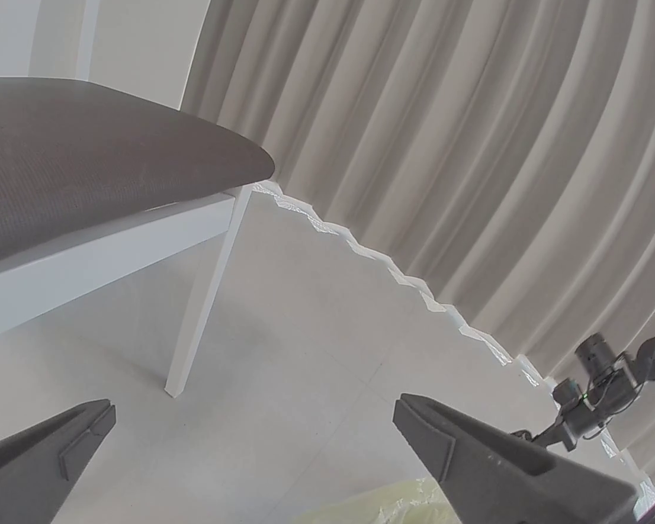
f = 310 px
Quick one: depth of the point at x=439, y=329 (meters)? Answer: ~1.190 m.
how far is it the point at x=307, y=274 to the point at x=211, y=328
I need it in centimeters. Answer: ~46.9 cm.
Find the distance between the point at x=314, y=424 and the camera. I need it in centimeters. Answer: ~59.1 cm.
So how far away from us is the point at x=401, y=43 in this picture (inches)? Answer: ~44.5 in.
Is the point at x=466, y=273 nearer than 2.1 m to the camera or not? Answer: Yes.
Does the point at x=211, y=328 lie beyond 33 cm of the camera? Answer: Yes.
